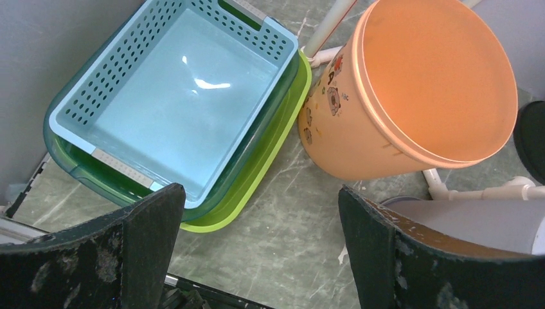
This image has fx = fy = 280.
[request] Suppose the white pipe at pixel (328, 26) were carried across to the other side of the gripper. Would the gripper then be to the left of it, as the camera sees it?
[reply] No
[request] Because of the blue basket at pixel (157, 111), which side of the frame is the risky lane, left or right?
[reply] Left
[request] Would nudging the white pipe at pixel (328, 26) a little to the right in the camera's view make the gap between the white pipe at pixel (328, 26) and the gripper smaller or larger?
[reply] Larger
[request] To slide the blue basket at pixel (157, 111) to the nearest side edge of the photo, which way should it move, left or right?
[reply] Left
